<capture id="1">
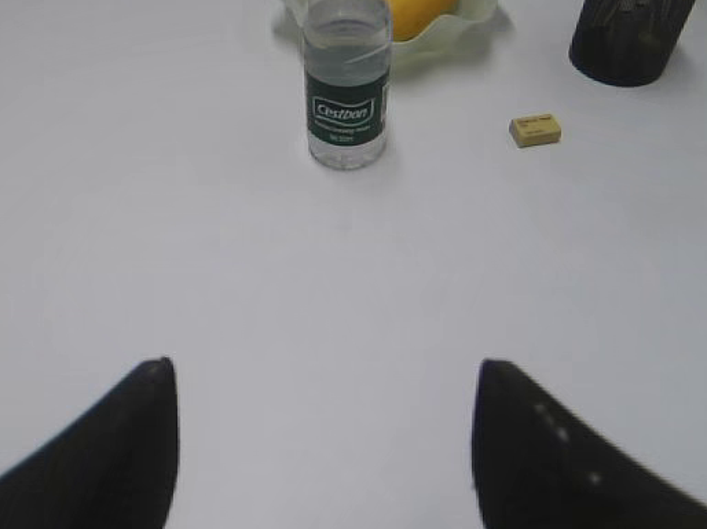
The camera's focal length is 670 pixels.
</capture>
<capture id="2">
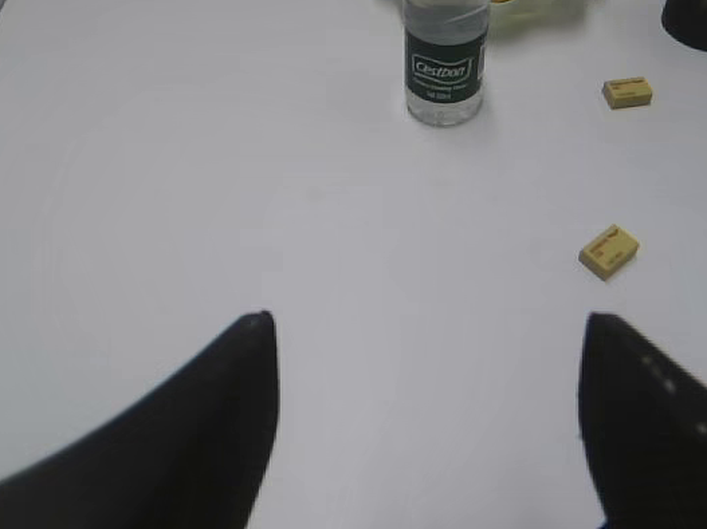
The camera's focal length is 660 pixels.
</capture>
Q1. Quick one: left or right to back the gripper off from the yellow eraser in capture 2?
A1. Left

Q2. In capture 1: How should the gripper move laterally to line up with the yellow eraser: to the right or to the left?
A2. Right

